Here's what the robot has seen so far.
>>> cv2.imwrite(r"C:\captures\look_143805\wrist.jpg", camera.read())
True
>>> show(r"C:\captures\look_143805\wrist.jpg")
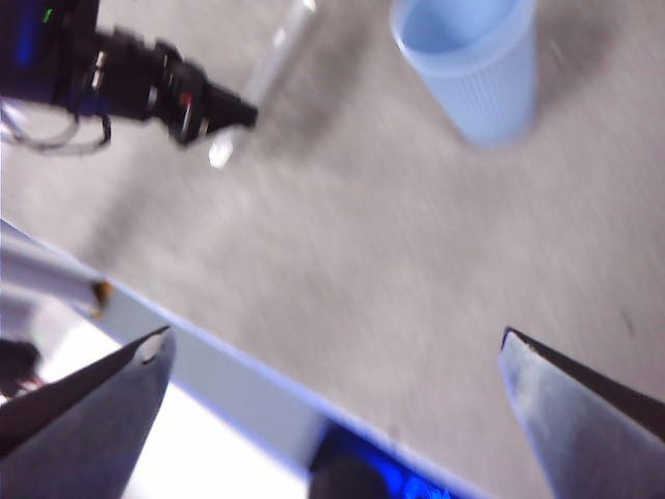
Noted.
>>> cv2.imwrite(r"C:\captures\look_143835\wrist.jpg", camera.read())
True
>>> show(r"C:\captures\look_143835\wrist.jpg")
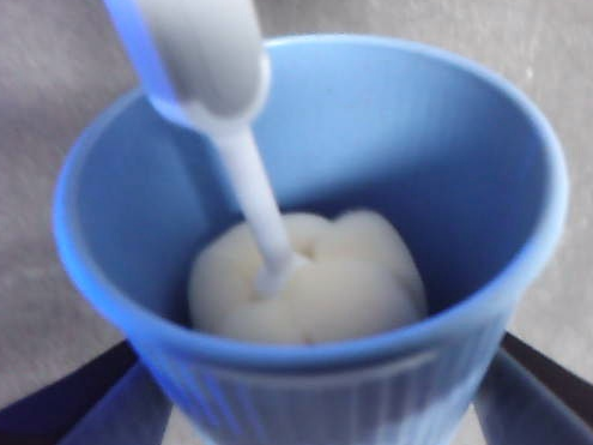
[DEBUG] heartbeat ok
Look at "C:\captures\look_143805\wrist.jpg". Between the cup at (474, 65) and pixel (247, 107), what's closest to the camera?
cup at (474, 65)
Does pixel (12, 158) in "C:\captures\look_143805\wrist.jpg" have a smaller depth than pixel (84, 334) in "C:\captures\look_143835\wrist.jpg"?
no
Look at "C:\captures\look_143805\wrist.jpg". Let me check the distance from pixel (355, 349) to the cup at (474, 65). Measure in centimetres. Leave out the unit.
21
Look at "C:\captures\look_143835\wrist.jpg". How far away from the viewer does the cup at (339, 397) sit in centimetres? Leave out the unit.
6
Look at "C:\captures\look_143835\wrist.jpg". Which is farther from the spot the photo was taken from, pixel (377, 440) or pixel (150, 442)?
pixel (150, 442)
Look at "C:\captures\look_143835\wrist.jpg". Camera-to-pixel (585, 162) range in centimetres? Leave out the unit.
48
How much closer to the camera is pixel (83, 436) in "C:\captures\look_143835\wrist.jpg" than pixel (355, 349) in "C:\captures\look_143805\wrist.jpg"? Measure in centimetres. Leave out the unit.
27
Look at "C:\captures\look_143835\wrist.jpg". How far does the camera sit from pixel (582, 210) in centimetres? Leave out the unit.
51
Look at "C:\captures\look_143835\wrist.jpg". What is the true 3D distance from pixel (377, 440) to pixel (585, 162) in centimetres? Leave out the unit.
49
